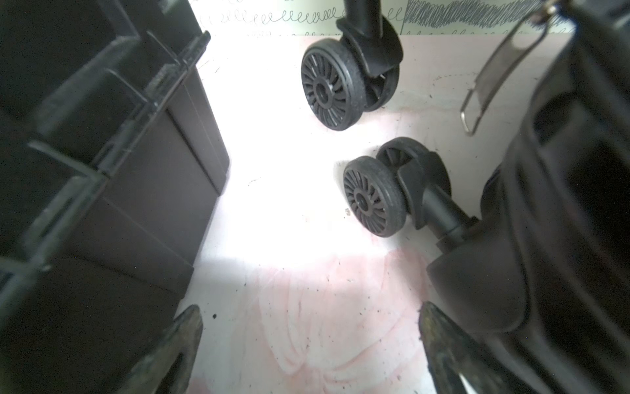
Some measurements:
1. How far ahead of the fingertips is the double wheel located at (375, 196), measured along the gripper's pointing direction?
5.2 centimeters
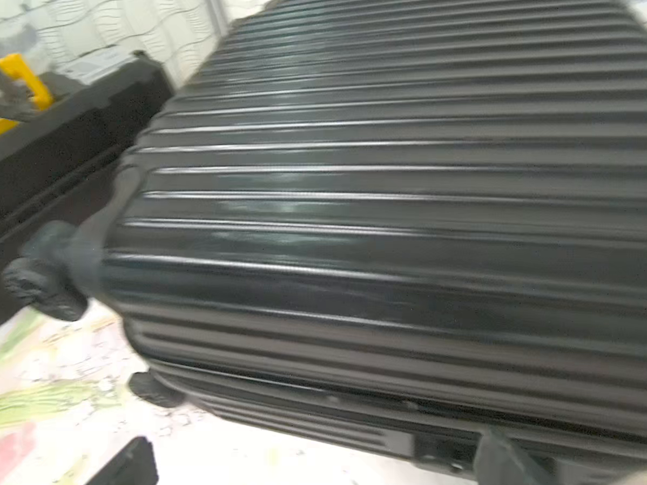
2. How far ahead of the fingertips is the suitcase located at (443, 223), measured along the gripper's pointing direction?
7.4 centimeters
